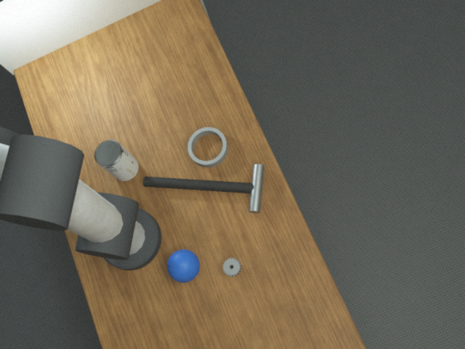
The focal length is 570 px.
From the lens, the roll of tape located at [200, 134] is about 4 feet away.
